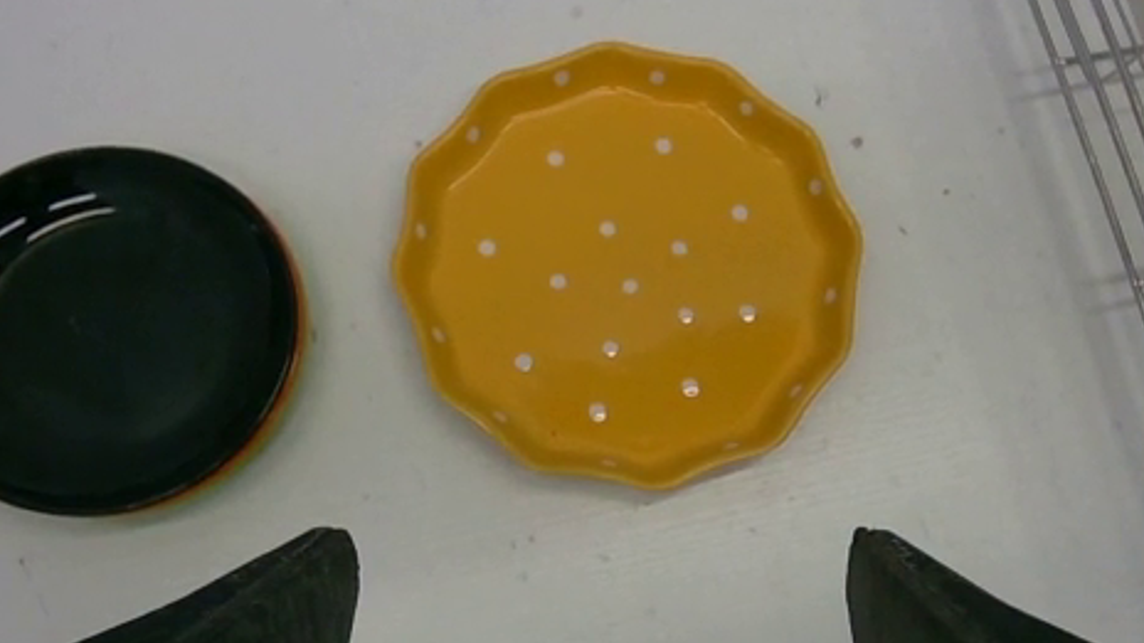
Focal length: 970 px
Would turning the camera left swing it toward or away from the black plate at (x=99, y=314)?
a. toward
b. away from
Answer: a
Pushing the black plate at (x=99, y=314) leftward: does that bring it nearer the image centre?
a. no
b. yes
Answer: a
